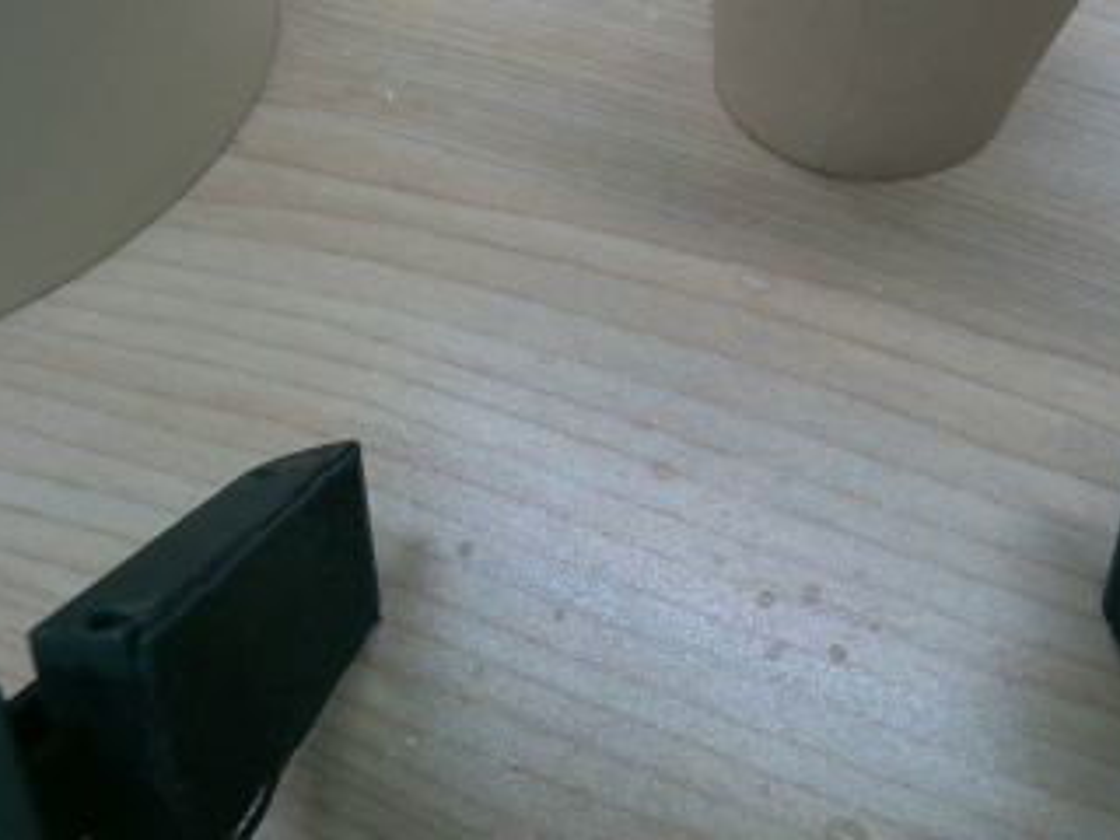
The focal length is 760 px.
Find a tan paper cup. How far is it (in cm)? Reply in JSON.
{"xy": [869, 85], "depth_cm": 11.0}
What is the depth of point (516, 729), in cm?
9.2
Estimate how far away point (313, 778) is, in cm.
9.0
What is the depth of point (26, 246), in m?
0.112
